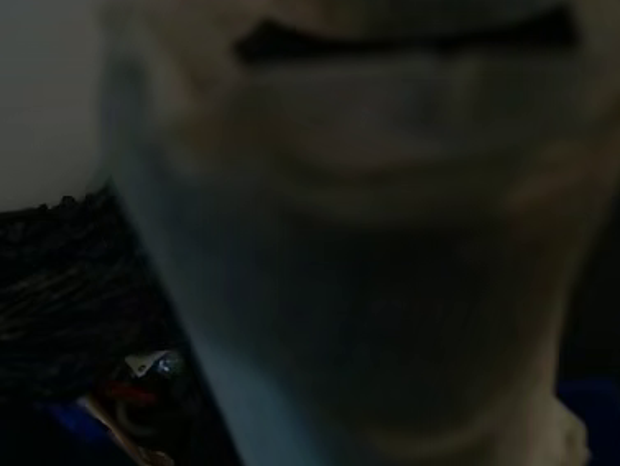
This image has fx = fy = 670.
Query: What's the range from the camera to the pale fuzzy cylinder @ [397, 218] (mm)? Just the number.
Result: 69
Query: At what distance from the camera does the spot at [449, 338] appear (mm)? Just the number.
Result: 77
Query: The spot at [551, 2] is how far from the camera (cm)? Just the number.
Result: 7.6
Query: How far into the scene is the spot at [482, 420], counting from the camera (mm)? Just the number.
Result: 86
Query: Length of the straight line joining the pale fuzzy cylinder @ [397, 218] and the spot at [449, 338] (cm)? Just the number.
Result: 1.7
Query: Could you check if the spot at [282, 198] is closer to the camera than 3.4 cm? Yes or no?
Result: No.
